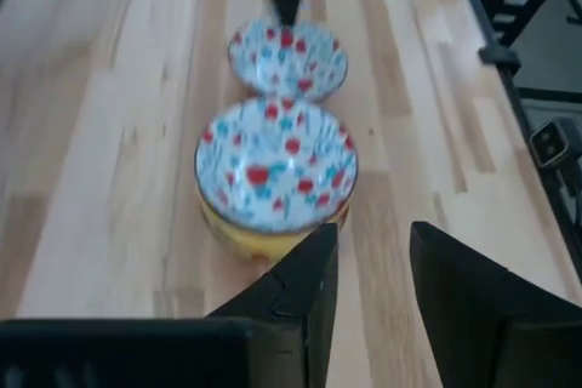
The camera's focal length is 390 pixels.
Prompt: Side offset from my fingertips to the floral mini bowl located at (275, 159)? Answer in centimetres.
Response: 6.9 centimetres to the left, approximately.

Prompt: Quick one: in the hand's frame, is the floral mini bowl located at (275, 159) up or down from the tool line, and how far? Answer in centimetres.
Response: The up/down offset of the floral mini bowl located at (275, 159) from the tool axis, in the gripper's own frame, is 5.0 centimetres down.

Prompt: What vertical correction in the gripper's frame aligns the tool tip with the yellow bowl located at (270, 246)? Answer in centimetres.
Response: The up/down move of the end effector in its own frame that lines it up with the yellow bowl located at (270, 246) is 8.4 centimetres down.

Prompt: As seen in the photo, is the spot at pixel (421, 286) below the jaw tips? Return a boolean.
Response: True.

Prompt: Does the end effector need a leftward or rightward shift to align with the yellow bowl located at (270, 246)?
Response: Left, I think.

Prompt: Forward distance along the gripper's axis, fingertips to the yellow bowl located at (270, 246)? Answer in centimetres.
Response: The yellow bowl located at (270, 246) is 14.0 centimetres ahead.

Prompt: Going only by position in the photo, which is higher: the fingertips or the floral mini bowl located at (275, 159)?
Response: The floral mini bowl located at (275, 159) is higher in the photo.

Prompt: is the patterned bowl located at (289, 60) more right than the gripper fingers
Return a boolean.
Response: False

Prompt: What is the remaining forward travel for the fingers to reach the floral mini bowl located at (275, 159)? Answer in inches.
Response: 9.0 inches or so.

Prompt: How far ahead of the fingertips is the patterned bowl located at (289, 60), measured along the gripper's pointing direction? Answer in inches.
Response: I'd say 14.5 inches.

